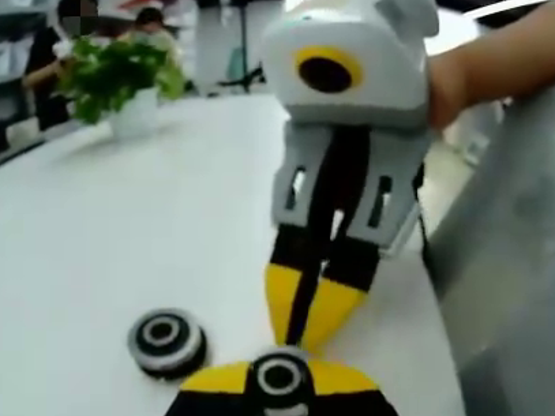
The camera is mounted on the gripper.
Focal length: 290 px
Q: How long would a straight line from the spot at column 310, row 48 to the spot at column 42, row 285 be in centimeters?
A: 26.7
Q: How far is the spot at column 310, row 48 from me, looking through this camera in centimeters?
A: 10.2
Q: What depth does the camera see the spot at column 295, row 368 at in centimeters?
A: 11.7
